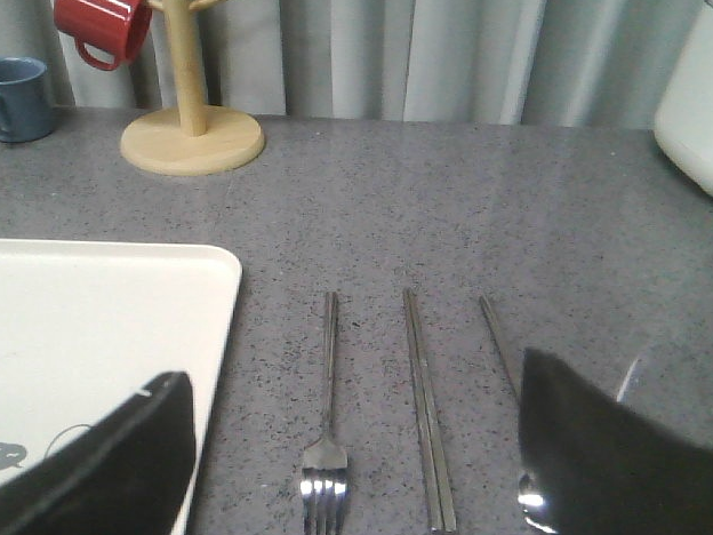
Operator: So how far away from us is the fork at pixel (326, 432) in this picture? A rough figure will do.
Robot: 33 centimetres
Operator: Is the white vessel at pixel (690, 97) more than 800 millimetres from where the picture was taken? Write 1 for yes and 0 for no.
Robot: 0
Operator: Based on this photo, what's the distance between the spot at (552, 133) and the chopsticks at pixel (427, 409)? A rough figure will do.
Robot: 45 centimetres
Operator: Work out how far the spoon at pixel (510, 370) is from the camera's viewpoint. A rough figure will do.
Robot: 37 centimetres
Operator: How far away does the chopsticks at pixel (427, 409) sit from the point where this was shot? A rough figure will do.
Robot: 34 centimetres
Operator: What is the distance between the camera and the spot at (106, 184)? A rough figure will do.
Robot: 53 centimetres
